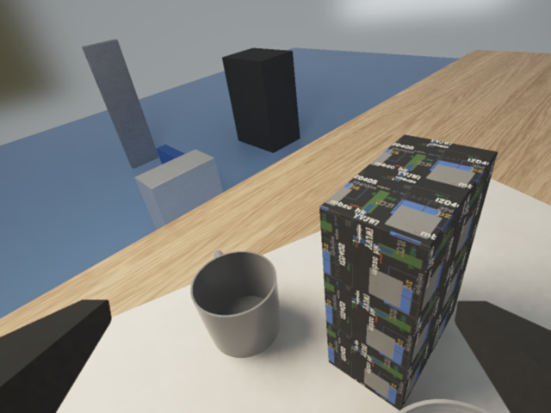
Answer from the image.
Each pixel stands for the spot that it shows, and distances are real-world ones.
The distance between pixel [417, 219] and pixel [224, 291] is 23.4 centimeters.
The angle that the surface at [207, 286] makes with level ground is 87°.
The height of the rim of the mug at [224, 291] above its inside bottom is 6.2 centimeters.
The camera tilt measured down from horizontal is 35°.
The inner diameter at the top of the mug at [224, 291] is 7.6 centimeters.
